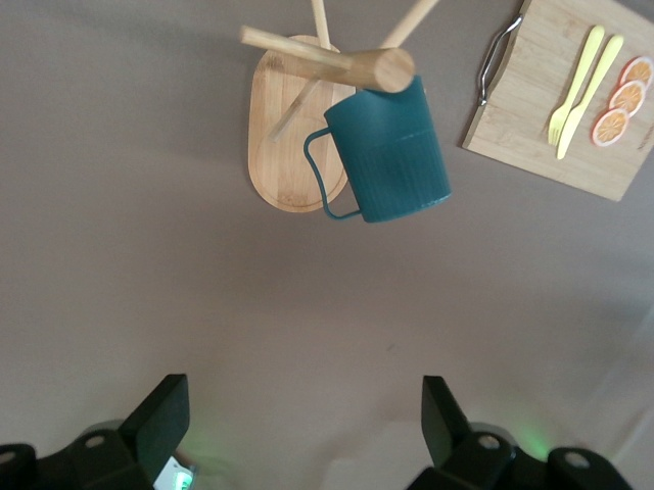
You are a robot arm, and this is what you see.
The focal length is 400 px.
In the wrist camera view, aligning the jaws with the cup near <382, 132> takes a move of 0.047 m to the right and 0.135 m up.
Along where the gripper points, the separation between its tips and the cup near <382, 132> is 0.129 m.
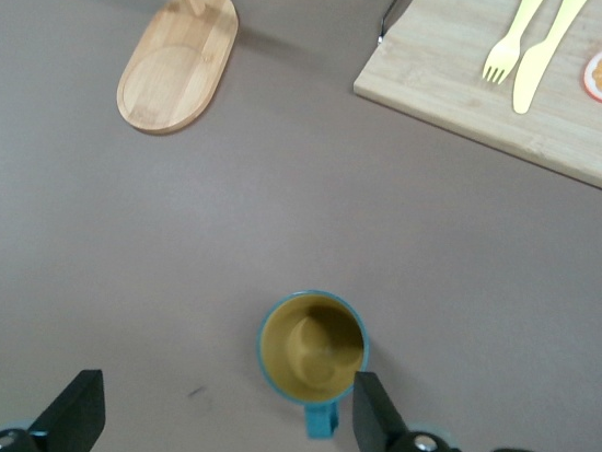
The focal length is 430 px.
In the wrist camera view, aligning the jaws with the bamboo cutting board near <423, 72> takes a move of 0.185 m to the right and 0.207 m up.
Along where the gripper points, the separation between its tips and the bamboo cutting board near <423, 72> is 0.296 m.
